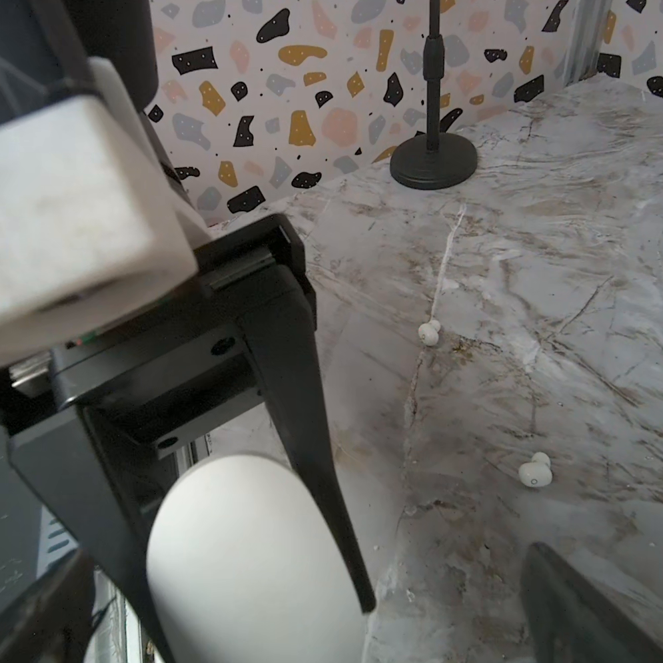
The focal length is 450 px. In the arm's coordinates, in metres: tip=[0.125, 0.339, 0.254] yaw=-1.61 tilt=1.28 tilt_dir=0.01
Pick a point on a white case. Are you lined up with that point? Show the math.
White case: pixel (246, 562)
Where the gripper would land if it went straight down: (313, 576)
Offset right in the image: about -0.013 m
Offset up in the image: about 0.001 m
Image right, in the arm's axes = (cos(yaw), sin(yaw)) = (cos(-1.61), sin(-1.61)) = (-0.039, -0.999)
Image up, in the arm's axes = (-sin(yaw), cos(yaw)) = (0.999, -0.039)
Move = offset right * image right + offset up * image up = -0.013 * (-0.039, -0.999) + 0.001 * (0.999, -0.039) = (0.002, 0.013) m
Goal = tip + move = (0.125, 0.339) + (0.002, 0.013) = (0.127, 0.352) m
Distance to move = sqrt(0.002^2 + 0.013^2) = 0.013 m
Lined up (within 0.02 m)? 0.013 < 0.02, so yes
